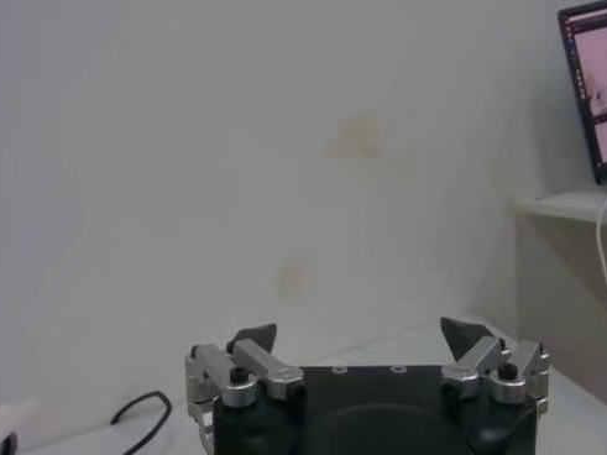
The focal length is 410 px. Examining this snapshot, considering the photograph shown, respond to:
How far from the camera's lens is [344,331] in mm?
646

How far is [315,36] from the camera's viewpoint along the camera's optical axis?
60.0 centimetres

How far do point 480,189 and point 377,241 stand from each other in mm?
188

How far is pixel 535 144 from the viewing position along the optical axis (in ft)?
2.08

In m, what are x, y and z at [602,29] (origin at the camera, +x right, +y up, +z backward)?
(0.444, 0.295, -0.565)

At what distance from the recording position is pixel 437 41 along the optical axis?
2.000ft

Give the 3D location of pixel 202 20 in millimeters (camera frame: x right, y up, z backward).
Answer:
(-141, 291, -590)

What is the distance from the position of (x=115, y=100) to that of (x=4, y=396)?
462 mm

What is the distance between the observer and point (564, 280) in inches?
25.89

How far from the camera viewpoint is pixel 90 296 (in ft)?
2.04

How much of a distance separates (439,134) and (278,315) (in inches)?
14.91

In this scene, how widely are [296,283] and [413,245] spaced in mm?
196

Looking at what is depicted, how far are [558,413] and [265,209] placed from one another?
1.464ft

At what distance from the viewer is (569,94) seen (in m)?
0.63

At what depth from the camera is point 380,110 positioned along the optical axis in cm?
61.5

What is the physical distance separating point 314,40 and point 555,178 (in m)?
0.45

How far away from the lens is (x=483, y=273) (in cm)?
64.9

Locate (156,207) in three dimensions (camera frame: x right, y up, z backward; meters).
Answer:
(-0.211, 0.029, -0.613)
